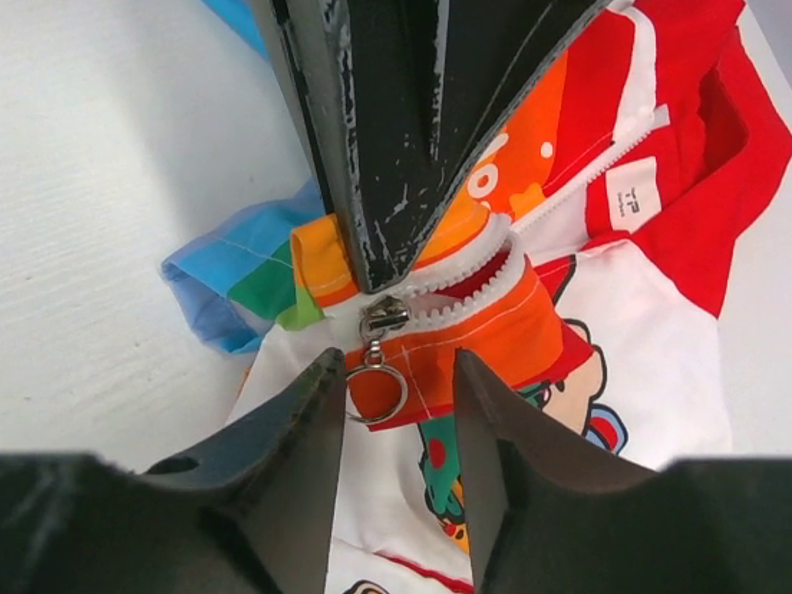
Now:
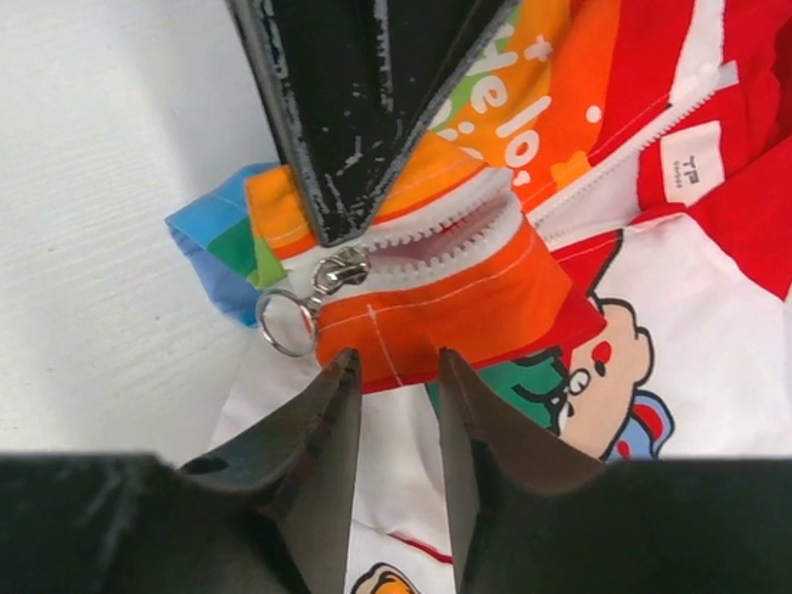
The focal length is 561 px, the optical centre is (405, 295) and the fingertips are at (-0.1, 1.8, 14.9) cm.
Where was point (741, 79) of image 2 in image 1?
[672, 120]
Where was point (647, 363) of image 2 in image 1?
[601, 378]
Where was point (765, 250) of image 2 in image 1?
[699, 272]
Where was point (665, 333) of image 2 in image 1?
[615, 350]
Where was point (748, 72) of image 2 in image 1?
[677, 114]
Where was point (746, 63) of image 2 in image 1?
[676, 107]
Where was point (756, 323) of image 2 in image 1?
[695, 338]
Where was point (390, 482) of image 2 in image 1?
[376, 503]
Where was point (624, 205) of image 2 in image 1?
[575, 233]
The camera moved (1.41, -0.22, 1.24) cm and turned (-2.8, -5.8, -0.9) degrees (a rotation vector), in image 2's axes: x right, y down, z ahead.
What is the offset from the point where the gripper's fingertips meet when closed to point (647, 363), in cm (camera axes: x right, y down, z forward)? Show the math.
In image 1: (601, 378)
Lens distortion: small, but the parallax is too slight for a reliable depth
Depth ≈ 28.8 cm
Right of the camera = (x - centre x) · depth / focal length = (647 - 405) · 28.8 / 561 = 12.4 cm
Down from the camera = (y - centre y) · depth / focal length = (363 - 295) · 28.8 / 561 = 3.5 cm
Offset = (right, down, depth) - fingertips = (12.4, 3.5, 28.8) - (-0.1, 1.8, 14.9) = (12.5, 1.7, 13.9) cm
Between the fingers? no
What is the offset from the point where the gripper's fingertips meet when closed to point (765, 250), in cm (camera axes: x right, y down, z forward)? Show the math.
In image 1: (699, 272)
Lens distortion: small, but the parallax is too slight for a reliable depth
Depth ≈ 30.2 cm
Right of the camera ≈ 19.6 cm
Down from the camera ≈ -2.5 cm
Offset = (right, down, depth) - fingertips = (19.6, -2.5, 30.2) - (-0.1, 1.8, 14.9) = (19.7, -4.3, 15.3) cm
Between the fingers? no
